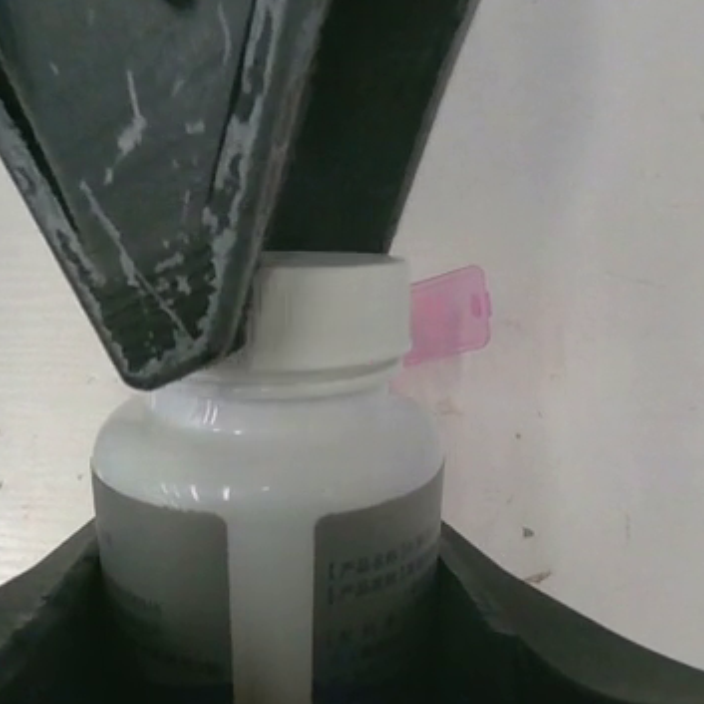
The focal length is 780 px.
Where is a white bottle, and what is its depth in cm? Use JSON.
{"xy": [270, 487], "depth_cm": 9.1}
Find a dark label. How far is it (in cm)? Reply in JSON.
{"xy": [377, 553], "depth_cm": 9.7}
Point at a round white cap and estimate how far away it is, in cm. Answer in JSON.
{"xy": [328, 310], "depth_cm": 9.0}
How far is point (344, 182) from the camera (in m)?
0.119
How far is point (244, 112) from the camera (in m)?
0.070
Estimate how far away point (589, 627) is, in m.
0.091
